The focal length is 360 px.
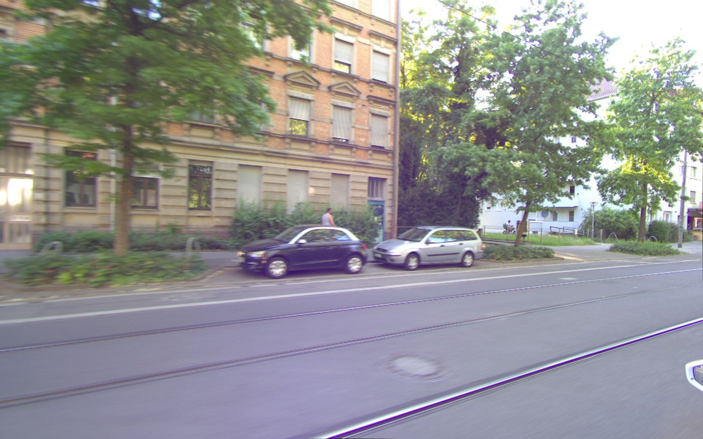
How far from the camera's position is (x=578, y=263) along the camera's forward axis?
1428 centimetres

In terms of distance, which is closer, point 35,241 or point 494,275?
point 494,275

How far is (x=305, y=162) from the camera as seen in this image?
57.1 ft

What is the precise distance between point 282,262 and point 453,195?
53.6 feet

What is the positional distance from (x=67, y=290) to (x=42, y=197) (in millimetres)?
7093

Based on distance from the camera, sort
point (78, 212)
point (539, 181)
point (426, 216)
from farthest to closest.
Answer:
point (426, 216) > point (539, 181) > point (78, 212)

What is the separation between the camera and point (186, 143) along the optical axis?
48.3 ft

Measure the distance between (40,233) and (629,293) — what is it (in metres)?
16.7

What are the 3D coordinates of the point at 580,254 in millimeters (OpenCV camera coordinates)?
(11898, 1627, 18932)

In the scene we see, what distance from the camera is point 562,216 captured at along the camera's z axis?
1655 inches

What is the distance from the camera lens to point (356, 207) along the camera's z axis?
740 inches

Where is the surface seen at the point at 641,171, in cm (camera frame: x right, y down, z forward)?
(1906, -325, 2393)

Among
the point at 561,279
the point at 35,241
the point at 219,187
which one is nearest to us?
the point at 561,279

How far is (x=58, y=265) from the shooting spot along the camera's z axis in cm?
829

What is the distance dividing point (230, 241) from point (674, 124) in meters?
25.2

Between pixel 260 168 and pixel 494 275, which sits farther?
pixel 260 168

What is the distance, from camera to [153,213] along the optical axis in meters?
14.2

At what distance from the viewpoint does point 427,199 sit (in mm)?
23145

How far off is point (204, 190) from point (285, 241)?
10.0m

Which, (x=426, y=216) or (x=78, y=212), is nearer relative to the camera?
(x=78, y=212)

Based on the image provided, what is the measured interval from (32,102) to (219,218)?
7575 mm

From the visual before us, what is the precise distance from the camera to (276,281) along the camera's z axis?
989 cm

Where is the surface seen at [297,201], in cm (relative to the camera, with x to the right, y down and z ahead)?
(-256, -87, 1612)
